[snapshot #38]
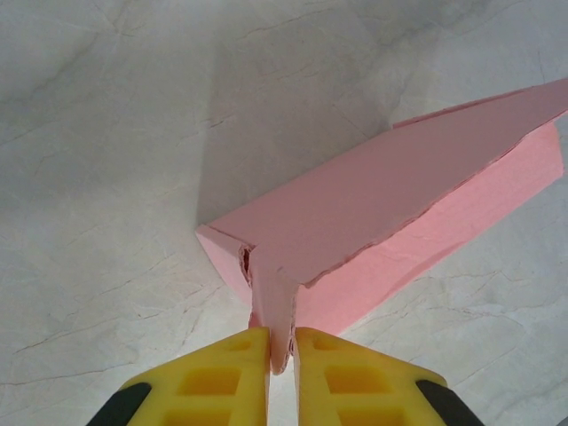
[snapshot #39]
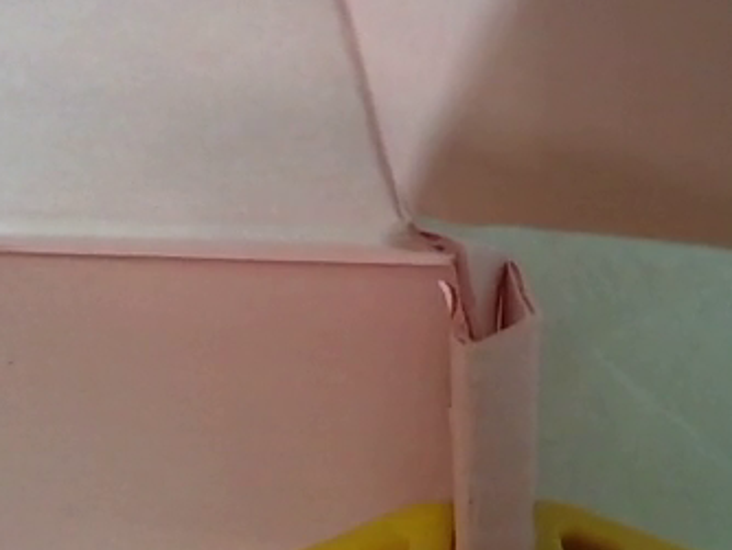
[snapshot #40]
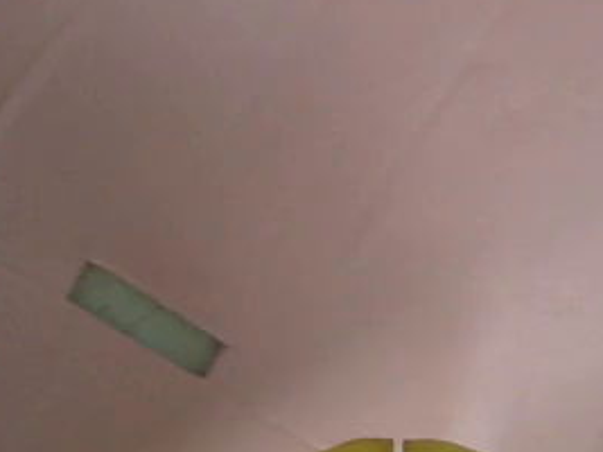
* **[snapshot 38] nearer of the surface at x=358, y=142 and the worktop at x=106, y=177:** the worktop at x=106, y=177
